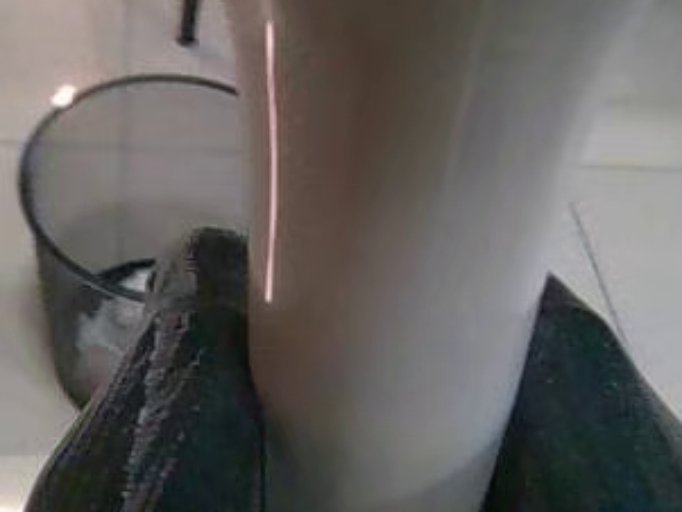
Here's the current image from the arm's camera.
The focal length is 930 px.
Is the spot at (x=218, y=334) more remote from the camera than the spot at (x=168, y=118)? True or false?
false
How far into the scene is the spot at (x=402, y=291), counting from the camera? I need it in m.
0.058 metres, roughly.
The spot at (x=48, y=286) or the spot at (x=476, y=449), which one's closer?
The spot at (x=476, y=449) is nearer.
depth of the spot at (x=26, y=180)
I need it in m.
0.674 metres or so.
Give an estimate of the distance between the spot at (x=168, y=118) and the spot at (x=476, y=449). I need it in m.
Around 0.751 metres, point to point.
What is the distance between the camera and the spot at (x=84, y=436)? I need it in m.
I'd estimate 0.066 metres.
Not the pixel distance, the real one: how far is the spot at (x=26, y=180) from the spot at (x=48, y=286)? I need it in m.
I'd say 0.089 metres.
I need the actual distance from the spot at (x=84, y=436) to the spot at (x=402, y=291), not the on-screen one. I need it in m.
0.025 metres
